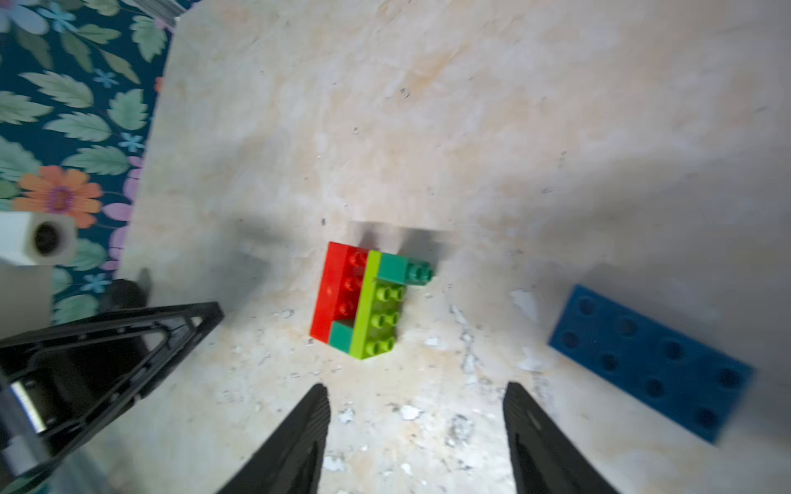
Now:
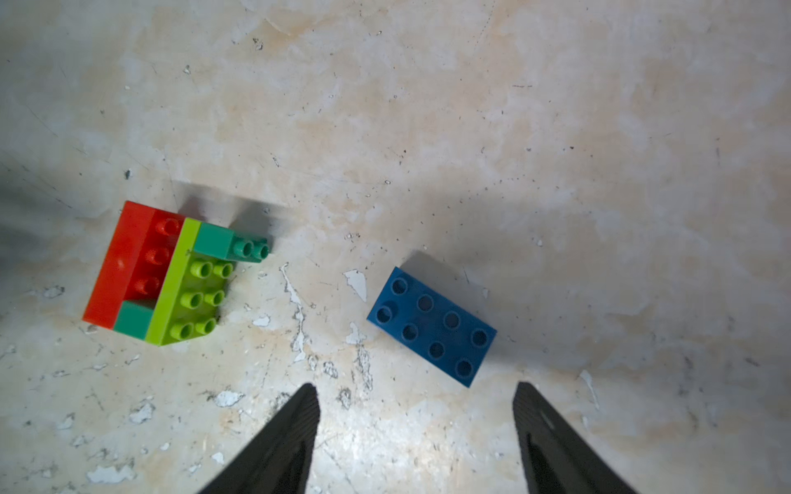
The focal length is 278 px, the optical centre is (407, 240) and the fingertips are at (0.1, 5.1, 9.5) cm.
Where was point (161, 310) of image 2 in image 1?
[358, 329]
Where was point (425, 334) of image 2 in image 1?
[631, 365]
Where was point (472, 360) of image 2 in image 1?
[717, 408]
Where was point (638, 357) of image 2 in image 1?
out of view
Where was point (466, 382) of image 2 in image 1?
[710, 436]
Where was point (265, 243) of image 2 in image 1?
[429, 267]
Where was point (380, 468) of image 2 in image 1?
out of view
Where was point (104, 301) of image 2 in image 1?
[321, 320]
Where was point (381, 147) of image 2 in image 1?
[535, 155]
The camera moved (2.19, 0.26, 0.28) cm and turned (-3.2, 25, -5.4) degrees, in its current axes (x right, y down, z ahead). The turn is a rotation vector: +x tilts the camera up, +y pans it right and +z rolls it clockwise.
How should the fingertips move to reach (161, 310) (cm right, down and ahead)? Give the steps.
Match in image 1: (358, 329)
Lens distortion: small
With the camera's turn undone = (358, 329) rotated by (3.2, -25, 5.4) degrees = (205, 316)
Shift in x = 205 − 161 = 44 px
Pixels from centre = 205 − 407 = -202 px
Depth = (focal length × move right − pixels from centre × move ahead) ÷ shift = (278 × 2.19 − (-202) × 0.28) ÷ 44 = (608.82 − (-56.56)) ÷ 44 = 665.38 ÷ 44 = 15.1 cm
Right of the camera ≈ -13.5 cm
Down from the camera ≈ 3.6 cm
From the fingertips = (right, down, depth) − fingertips = (-13.5, 3.6, 15.1) − (0.1, 5.1, 9.5) = (-13.6, -1.5, 5.6) cm
Is that point where the fingertips would close? no
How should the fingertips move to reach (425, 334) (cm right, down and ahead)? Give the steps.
Match in image 1: (631, 365)
Lens distortion: small
With the camera's turn undone = (631, 365) rotated by (3.2, -25, 5.4) degrees = (465, 336)
Shift in x = 465 − 425 = 40 px
Pixels from centre = 465 − 407 = 58 px
Depth = (focal length × move right − pixels from centre × move ahead) ÷ shift = (278 × 2.19 − 58 × 0.28) ÷ 40 = (608.82 − 16.24) ÷ 40 = 592.58 ÷ 40 = 14.8 cm
Right of the camera ≈ 1.0 cm
Down from the camera ≈ 4.7 cm
From the fingertips = (right, down, depth) − fingertips = (1.0, 4.7, 14.8) − (0.1, 5.1, 9.5) = (0.9, -0.4, 5.3) cm
Is that point where the fingertips would close? no
